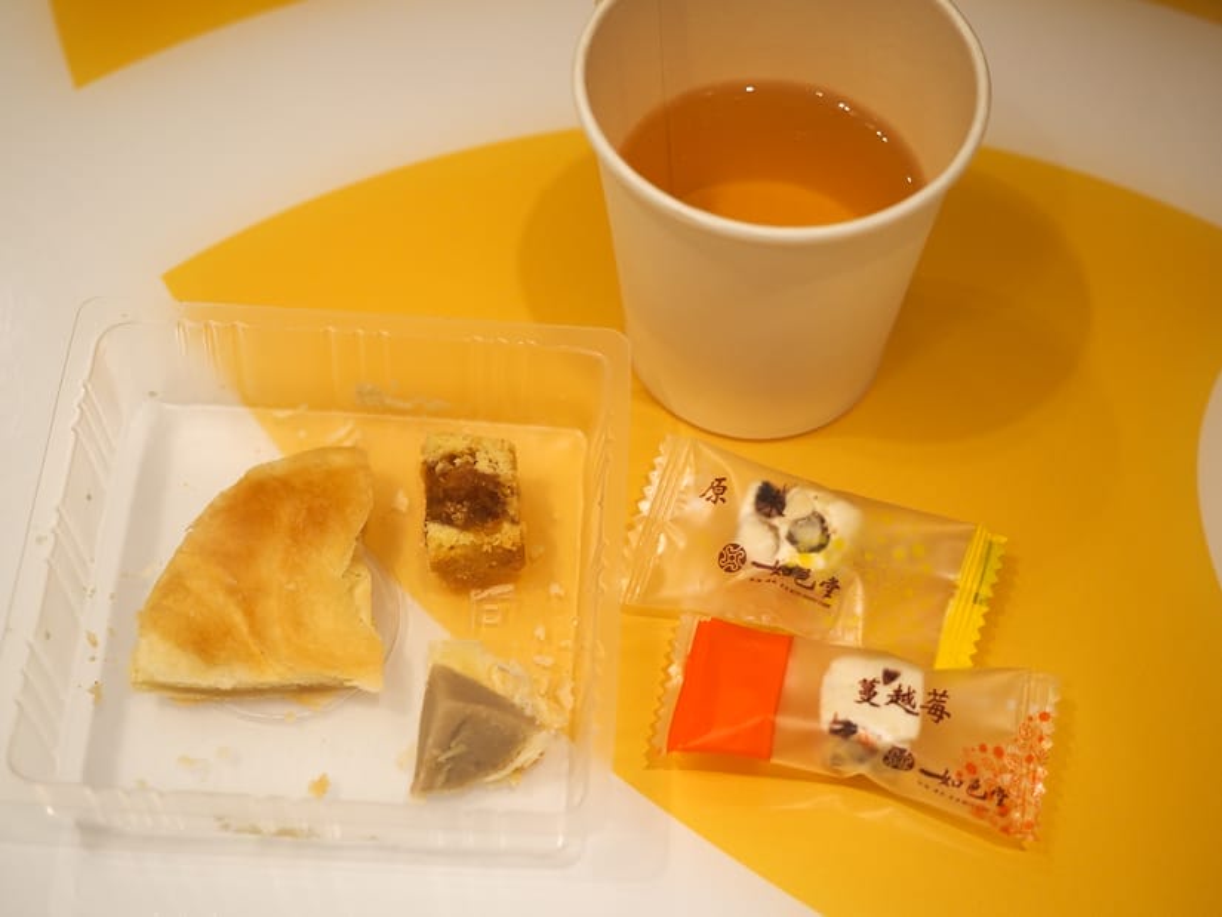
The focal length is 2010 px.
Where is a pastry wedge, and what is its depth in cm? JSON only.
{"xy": [270, 587], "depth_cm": 39.0}
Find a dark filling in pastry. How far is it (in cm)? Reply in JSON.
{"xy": [462, 494], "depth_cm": 39.5}
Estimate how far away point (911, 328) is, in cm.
42.5
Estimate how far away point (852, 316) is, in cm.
37.8
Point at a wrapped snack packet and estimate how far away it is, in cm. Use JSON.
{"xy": [861, 719], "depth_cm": 37.7}
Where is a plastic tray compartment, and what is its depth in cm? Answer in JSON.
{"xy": [268, 411], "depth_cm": 42.3}
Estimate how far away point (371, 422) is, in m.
0.422
